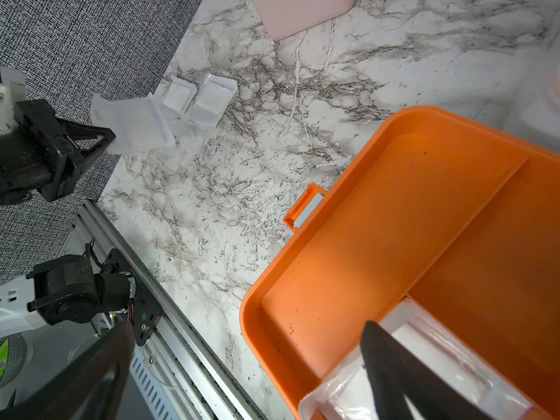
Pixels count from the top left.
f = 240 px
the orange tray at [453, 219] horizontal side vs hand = right
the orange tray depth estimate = 17 cm
